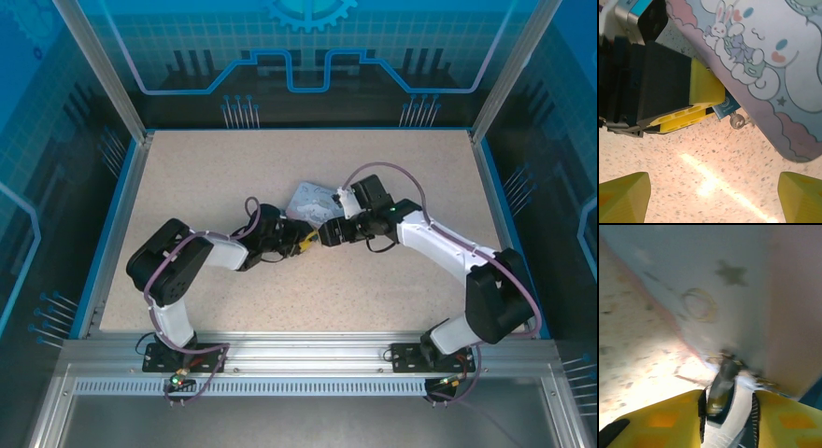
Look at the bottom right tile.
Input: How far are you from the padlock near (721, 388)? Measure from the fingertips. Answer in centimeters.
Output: 0.7 cm.
